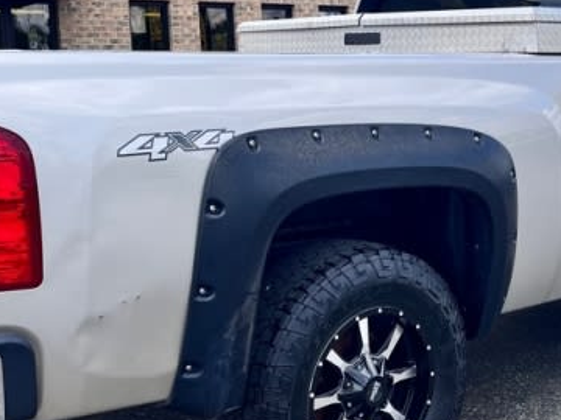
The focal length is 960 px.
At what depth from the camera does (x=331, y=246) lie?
9.38ft

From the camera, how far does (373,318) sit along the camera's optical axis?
2.86 metres

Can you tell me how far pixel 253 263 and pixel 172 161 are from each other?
1.20 feet

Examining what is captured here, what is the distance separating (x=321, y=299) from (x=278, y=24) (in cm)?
212

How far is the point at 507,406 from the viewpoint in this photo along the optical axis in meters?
3.89

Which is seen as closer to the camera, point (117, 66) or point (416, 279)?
point (117, 66)

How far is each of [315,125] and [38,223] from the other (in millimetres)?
816

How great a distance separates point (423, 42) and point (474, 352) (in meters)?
1.69

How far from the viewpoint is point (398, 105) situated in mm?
2823

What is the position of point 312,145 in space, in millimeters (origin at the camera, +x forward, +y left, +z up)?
(2620, -88, 177)

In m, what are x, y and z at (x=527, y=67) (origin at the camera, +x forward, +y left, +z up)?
(3.18, -0.83, 0.48)

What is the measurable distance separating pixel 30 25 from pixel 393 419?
496 inches

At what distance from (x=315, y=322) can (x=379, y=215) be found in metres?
0.66

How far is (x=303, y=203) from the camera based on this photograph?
261 cm

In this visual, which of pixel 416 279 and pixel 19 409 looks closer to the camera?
pixel 19 409

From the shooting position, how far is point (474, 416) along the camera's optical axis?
3.80 m

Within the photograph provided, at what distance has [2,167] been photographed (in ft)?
7.21

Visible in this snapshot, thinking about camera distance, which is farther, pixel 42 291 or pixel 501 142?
pixel 501 142

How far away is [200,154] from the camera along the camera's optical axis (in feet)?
7.92

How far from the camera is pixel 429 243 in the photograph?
3237 mm

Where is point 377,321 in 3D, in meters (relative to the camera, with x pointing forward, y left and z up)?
(2.87, -0.29, -0.34)
